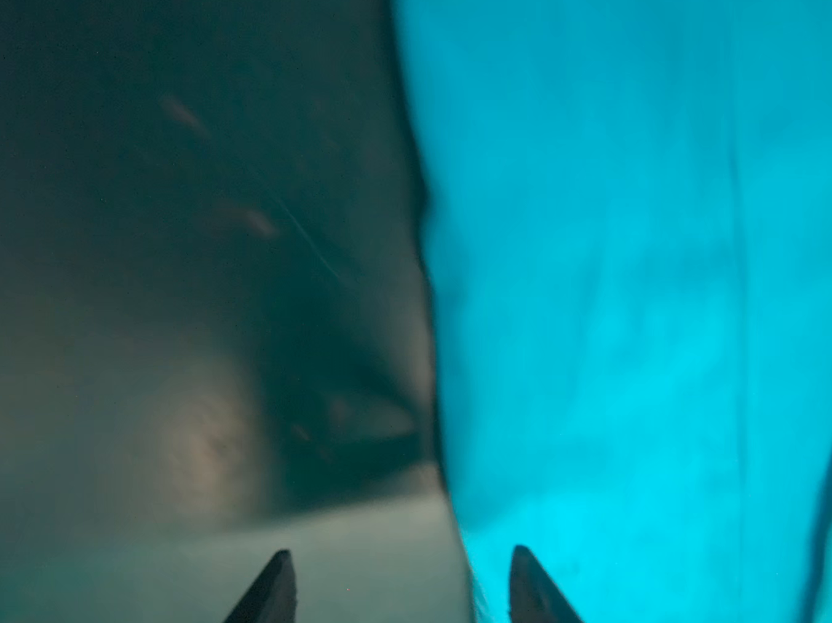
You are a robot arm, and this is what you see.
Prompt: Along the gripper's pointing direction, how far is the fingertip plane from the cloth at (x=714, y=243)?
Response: 1.8 inches along the approach axis.

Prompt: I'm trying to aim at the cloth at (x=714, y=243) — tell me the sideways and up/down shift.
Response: Shift it 3.4 inches to the right and 2.0 inches up.

